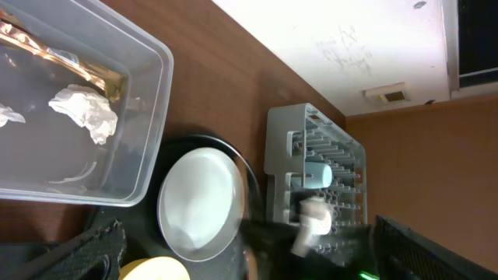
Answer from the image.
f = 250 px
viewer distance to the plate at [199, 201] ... 17.4 inches
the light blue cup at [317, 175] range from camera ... 23.6 inches
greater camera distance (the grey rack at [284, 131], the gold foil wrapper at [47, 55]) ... The grey rack
